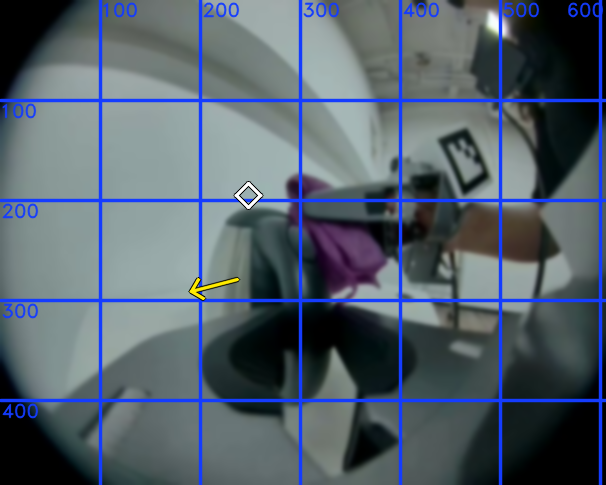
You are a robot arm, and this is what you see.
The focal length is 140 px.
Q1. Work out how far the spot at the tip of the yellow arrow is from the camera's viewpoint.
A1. ~12.8 in

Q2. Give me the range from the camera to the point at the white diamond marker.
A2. ~17.8 in

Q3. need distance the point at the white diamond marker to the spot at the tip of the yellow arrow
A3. ~13.6 in

